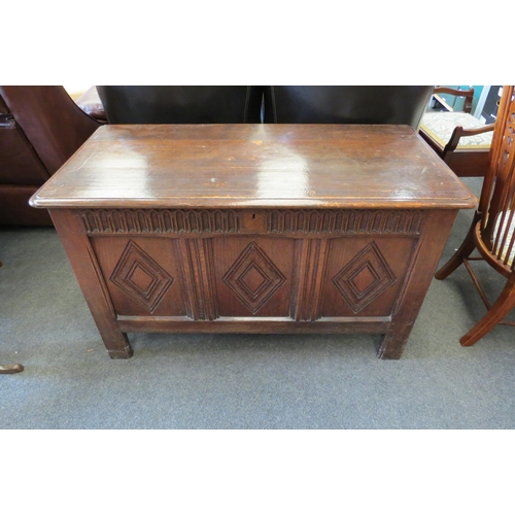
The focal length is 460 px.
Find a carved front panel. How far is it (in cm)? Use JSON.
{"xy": [260, 269], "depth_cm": 137.9}
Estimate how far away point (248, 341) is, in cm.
170.0
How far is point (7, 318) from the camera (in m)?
1.795
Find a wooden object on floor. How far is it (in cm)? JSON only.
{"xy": [253, 229], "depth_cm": 126.7}
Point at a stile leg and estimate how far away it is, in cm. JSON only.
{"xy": [91, 281], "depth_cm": 139.1}
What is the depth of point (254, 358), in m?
1.641
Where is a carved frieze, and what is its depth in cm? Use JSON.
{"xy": [160, 221], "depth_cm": 125.3}
